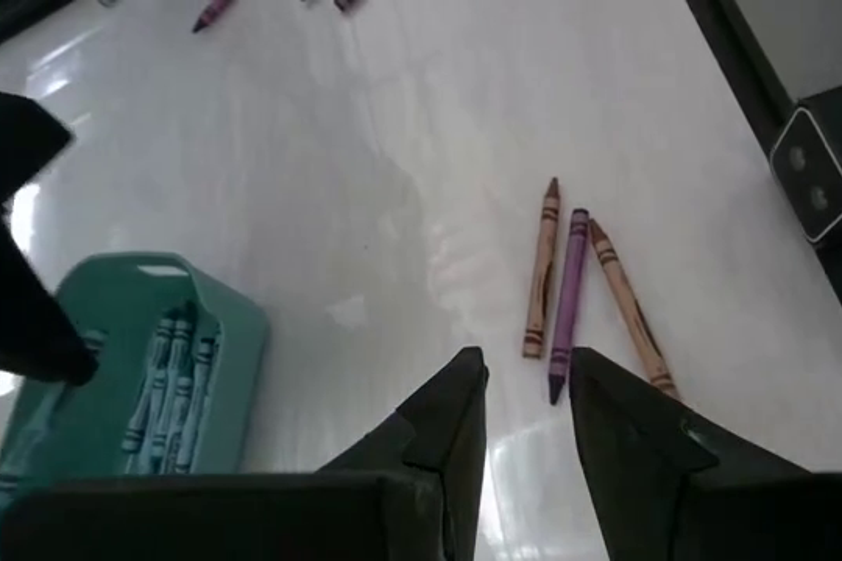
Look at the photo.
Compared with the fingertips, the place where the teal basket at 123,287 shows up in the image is higher.
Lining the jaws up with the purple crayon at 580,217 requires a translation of 3.9 cm right and 0.2 cm up.
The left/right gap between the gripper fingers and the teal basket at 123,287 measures 21.5 cm left.
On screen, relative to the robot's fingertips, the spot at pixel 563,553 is lower.
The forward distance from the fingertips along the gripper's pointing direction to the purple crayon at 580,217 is 14.8 cm.
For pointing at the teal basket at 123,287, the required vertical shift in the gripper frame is down.
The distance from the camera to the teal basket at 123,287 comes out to 28.7 cm.
